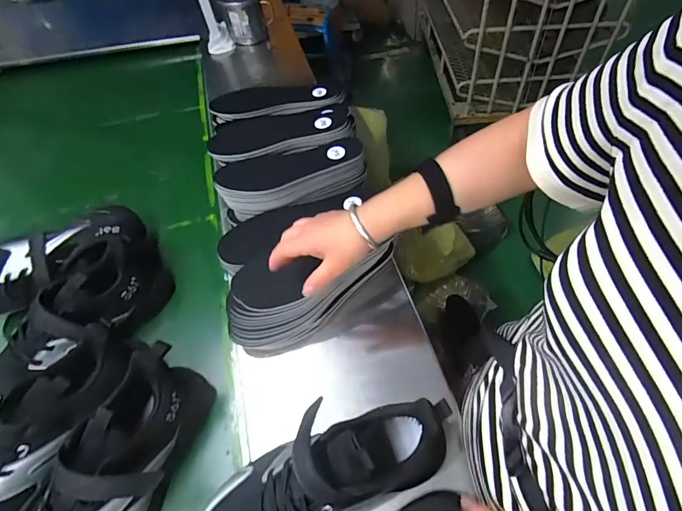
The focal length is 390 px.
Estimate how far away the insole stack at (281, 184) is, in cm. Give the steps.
Edges: (219, 197), (364, 157)
Physical span ~ 22.8 cm
Span in pixels = sqrt((364 - 219)**2 + (197 - 157)**2) = 150 px
Depth = focal length * physical span / span in pixels = 390 * 22.8 / 150 = 59.3 cm
